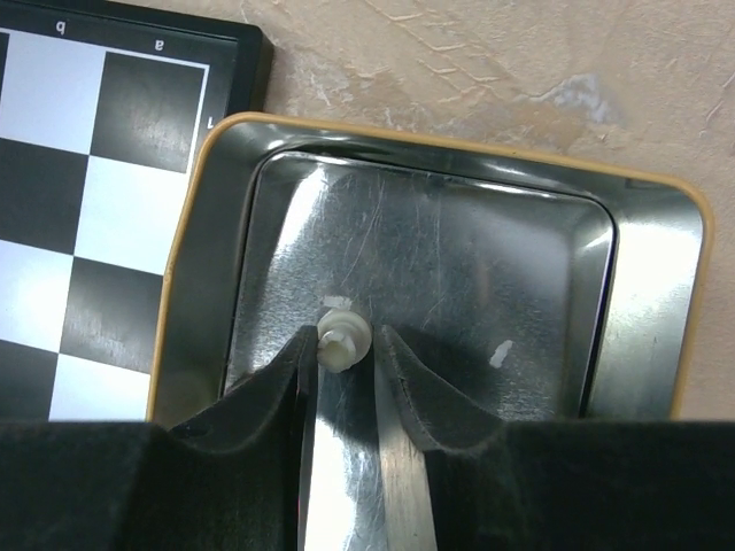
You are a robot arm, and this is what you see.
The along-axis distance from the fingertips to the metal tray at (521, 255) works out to 2 centimetres.
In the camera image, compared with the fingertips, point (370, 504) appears lower.
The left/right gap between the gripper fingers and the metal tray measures 5 centimetres right.
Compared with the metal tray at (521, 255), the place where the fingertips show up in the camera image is lower.
